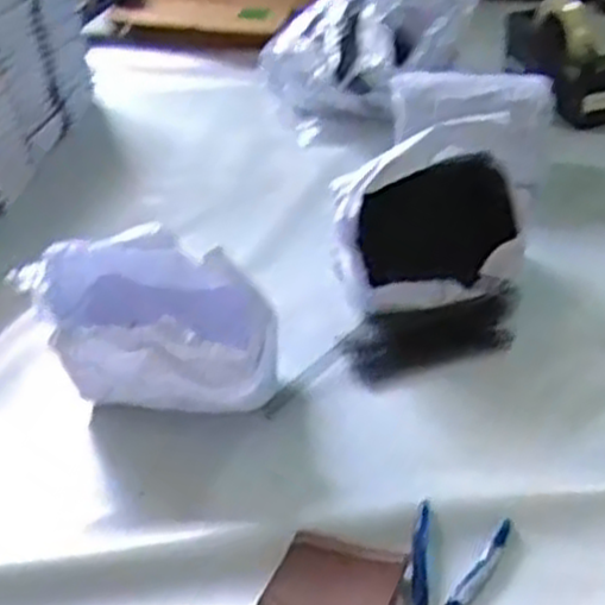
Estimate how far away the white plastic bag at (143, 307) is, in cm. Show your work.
Opposite edges: (38, 314), (276, 316)
Physical size ≈ 20.6 cm
Apparent size = √((276 − 38)² + (316 − 314)²) = 238 px
Focal length ≈ 920 px
Depth = focal length × physical size ÷ apparent size = 920 × 20.6 ÷ 238 = 79.6 cm
